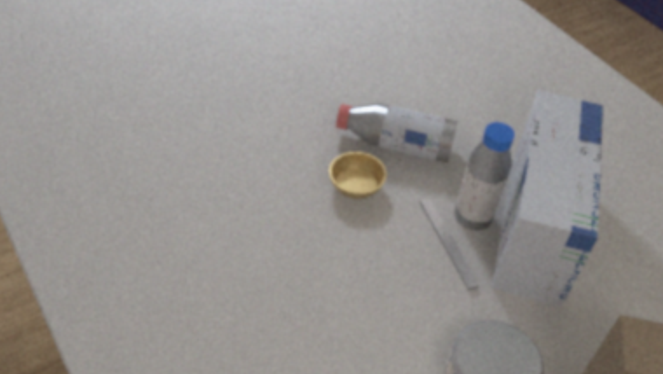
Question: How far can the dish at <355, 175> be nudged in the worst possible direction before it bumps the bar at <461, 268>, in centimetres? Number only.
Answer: 4.5

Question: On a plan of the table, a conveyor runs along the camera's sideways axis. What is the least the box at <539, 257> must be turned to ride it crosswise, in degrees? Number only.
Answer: 12

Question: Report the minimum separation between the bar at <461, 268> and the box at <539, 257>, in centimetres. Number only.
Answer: 1.4

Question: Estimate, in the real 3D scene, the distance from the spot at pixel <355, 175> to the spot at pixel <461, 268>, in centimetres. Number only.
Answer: 16.7

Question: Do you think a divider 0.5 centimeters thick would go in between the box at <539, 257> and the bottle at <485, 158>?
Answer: yes

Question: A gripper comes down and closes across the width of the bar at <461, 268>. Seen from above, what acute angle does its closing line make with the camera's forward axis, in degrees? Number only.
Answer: 71

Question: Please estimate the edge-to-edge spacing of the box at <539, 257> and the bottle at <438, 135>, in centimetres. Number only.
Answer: 7.5

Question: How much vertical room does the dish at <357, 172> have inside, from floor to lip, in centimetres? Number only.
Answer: 1.8

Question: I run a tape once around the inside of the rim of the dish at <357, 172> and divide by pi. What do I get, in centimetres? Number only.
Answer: 6.0

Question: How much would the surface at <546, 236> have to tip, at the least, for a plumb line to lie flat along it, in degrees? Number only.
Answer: 0

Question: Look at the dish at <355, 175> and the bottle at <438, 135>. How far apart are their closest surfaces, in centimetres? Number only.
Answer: 2.5

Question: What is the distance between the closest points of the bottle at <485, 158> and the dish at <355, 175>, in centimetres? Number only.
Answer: 8.3

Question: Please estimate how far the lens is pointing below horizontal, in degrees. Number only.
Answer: 47

